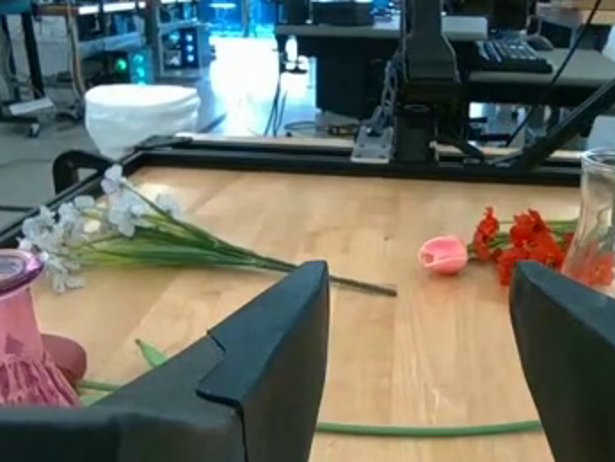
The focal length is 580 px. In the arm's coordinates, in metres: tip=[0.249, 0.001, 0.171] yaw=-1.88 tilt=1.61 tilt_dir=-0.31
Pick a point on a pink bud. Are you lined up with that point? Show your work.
Pink bud: pixel (441, 254)
Going straight down, the gripper lands: below the picture
Error right in the picture: about 0.052 m
Error up in the picture: about 0.368 m
Picture right, in the arm's axes = (cos(yaw), sin(yaw)) = (cos(-1.88), sin(-1.88)) = (-0.304, -0.953)
Picture up, in the arm's axes = (-sin(yaw), cos(yaw)) = (0.953, -0.304)
Move = error right * picture right + error up * picture up = 0.052 * (-0.304, -0.953) + 0.368 * (0.953, -0.304) = (0.335, -0.161) m
Target = tip + move = (0.249, 0.001) + (0.335, -0.161) = (0.584, -0.160) m
Length of the move = sqrt(0.335^2 + (-0.161)^2) = 0.372 m
Lined up (within 0.02 m)? 0.372 >= 0.02, so no
